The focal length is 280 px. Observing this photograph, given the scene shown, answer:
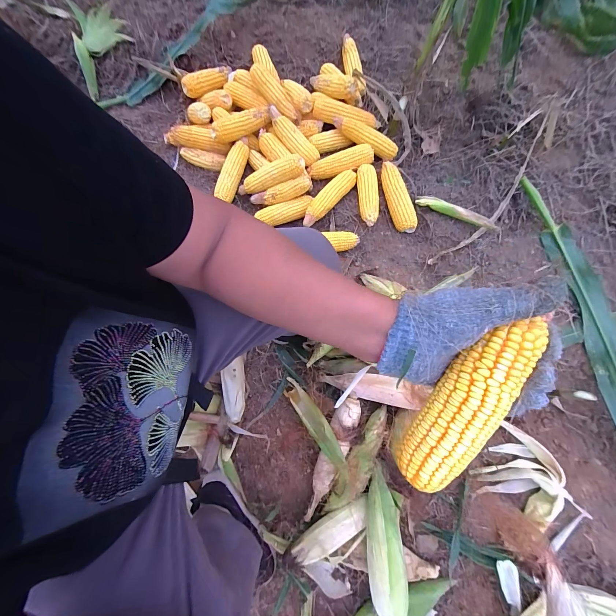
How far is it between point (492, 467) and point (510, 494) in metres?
0.07

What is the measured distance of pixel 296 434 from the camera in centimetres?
69.5

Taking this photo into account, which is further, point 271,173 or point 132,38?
point 132,38

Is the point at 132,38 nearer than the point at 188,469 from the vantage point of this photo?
No

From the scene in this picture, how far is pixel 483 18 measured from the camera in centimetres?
65.8

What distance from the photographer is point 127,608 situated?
0.951ft

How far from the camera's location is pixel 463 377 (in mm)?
238

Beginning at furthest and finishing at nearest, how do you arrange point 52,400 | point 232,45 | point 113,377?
point 232,45, point 113,377, point 52,400

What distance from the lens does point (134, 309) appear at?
237mm

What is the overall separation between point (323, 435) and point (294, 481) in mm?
152

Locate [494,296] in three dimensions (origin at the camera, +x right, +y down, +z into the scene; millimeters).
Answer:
(144, -9, 219)

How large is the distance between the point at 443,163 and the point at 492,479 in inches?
34.25

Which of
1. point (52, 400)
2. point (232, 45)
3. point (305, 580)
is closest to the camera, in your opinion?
point (52, 400)

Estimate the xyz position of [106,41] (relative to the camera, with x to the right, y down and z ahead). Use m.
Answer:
(-0.729, -0.963, 1.026)

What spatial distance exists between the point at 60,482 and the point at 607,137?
138.9 cm

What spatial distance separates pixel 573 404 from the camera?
725 mm

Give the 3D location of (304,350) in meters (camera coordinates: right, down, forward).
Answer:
(-0.010, 0.112, 0.743)

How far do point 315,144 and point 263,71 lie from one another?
0.26 m

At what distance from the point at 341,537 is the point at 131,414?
21.71 inches

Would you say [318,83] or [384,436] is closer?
[384,436]

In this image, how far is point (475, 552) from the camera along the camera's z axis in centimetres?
61.0

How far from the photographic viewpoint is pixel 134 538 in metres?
0.34

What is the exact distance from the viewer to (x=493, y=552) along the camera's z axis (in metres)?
0.60
